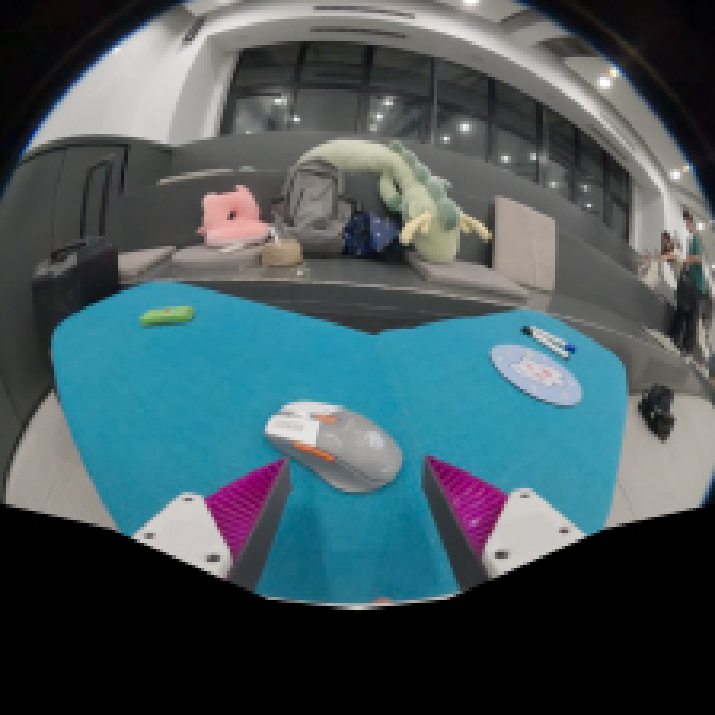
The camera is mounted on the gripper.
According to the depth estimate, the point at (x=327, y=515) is 188 mm from the camera.
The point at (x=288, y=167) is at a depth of 1456 mm.
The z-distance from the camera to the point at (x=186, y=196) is 1008 mm.
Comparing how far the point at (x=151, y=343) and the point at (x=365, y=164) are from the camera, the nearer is the point at (x=151, y=343).
